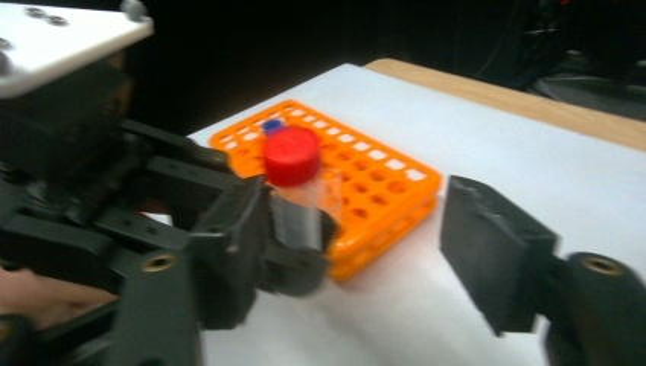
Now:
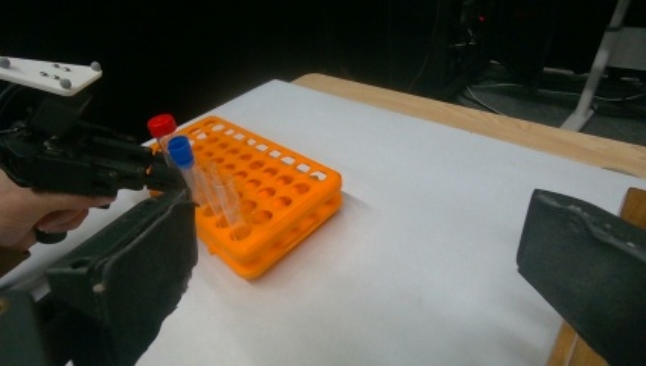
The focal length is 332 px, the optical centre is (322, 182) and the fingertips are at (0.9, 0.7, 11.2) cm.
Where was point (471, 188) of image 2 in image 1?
[589, 200]
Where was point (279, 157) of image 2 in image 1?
[368, 151]
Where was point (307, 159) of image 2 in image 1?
[401, 155]
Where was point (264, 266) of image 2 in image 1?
[354, 268]
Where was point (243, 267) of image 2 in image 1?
[332, 268]
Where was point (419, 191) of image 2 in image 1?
[524, 199]
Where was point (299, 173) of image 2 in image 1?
[393, 169]
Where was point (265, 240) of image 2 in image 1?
[363, 241]
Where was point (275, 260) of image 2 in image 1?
[365, 262]
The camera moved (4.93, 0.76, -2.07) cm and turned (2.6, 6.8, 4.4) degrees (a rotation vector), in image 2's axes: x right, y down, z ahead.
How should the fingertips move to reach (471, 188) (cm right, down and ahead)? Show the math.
In image 1: (589, 200)
Lens distortion: small
Without the rotation = (589, 200) rotated by (-2.6, -6.8, -4.4) degrees = (531, 196)
Shift in x = 531 − 471 = 60 px
Pixels from centre = 531 − 322 = 209 px
Depth = (focal length × move right − pixels from centre × move ahead) ÷ shift = (332 × 4.93 − 209 × (-2.07)) ÷ 60 = (1636.76 − (-432.63)) ÷ 60 = 2069.39 ÷ 60 = 34.5 cm
Right of the camera = (x − centre x) × depth ÷ focal length = (471 − 322) × 34.5 ÷ 332 = 15.5 cm
Down from the camera = (y − centre y) × depth ÷ focal length = (188 − 182) × 34.5 ÷ 332 = 0.6 cm
Offset = (right, down, depth) − fingertips = (15.5, 0.6, 34.5) − (0.9, 0.7, 11.2) = (14.6, -0.1, 23.3) cm
Is that point where the fingertips would close? no
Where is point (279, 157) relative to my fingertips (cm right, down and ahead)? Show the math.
In image 1: (368, 151)
Lens distortion: small
Without the rotation = (368, 151) rotated by (-2.6, -6.8, -4.4) degrees = (326, 164)
Shift in x = 326 − 279 = 47 px
Pixels from centre = 326 − 322 = 4 px
Depth = (focal length × move right − pixels from centre × move ahead) ÷ shift = (332 × 4.93 − 4 × (-2.07)) ÷ 47 = (1636.76 − (-8.28)) ÷ 47 = 1645.04 ÷ 47 = 35.0 cm
Right of the camera = (x − centre x) × depth ÷ focal length = (279 − 322) × 35.0 ÷ 332 = -4.5 cm
Down from the camera = (y − centre y) × depth ÷ focal length = (157 − 182) × 35.0 ÷ 332 = -2.6 cm
Offset = (right, down, depth) − fingertips = (-4.5, -2.6, 35.0) − (0.9, 0.7, 11.2) = (-5.4, -3.3, 23.8) cm
Is that point where the fingertips would close? no
